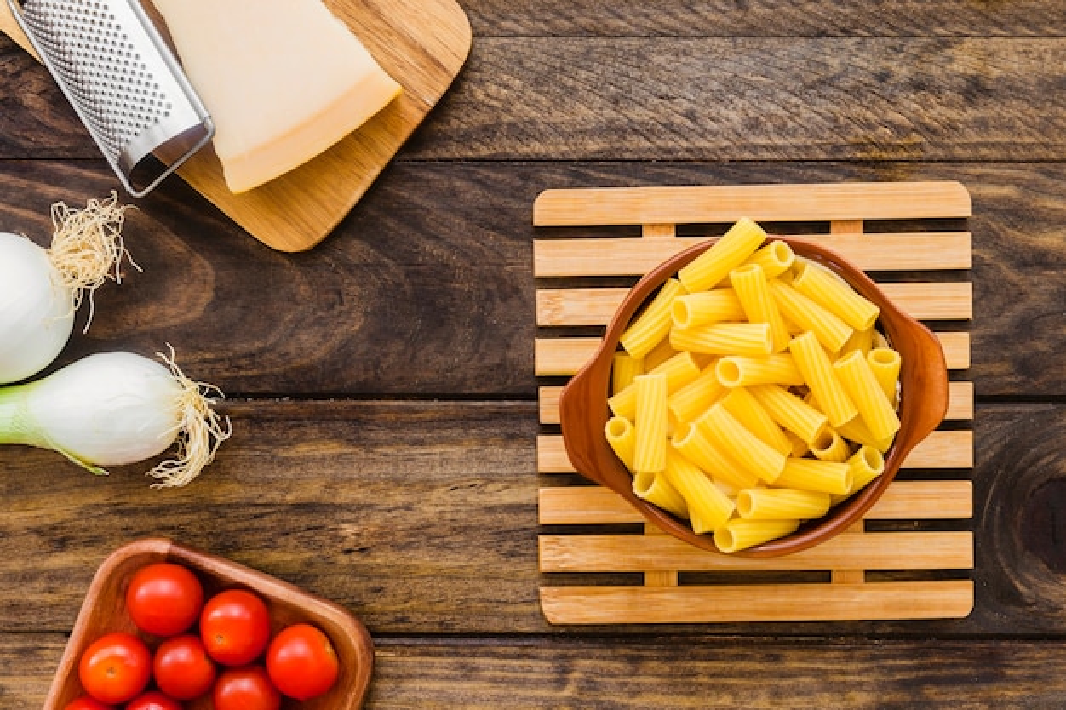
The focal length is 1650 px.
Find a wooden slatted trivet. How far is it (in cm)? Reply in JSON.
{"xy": [741, 588], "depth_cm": 75.3}
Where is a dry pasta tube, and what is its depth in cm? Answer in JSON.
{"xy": [651, 423], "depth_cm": 67.7}
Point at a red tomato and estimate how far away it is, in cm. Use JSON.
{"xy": [302, 661], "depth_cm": 72.7}
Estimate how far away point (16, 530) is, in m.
0.76
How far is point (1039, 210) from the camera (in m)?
0.76
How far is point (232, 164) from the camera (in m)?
0.73
